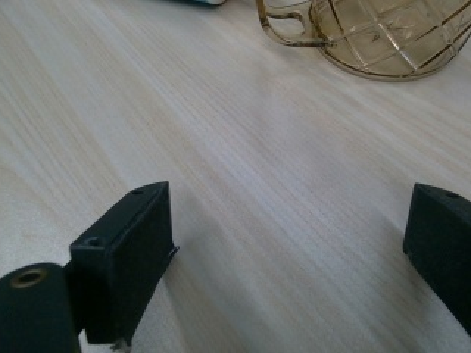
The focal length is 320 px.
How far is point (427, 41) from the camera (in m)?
0.126
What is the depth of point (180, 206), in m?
0.115
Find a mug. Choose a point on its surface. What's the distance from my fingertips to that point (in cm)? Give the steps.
Where the fingertips would meet: at (282, 195), depth ≈ 11.2 cm
Mug: at (390, 40), depth ≈ 12.7 cm
Ahead = object depth - fingertip depth = 12.7 - 11.2 = 1.5 cm
Right of the fingertips ≈ 4.5 cm
Down from the fingertips ≈ -6.1 cm
Distance = √(ahead² + right² + down²) = √(1.5² + 4.5² + (-6.1)²) = 7.7 cm
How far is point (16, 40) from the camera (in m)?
0.165
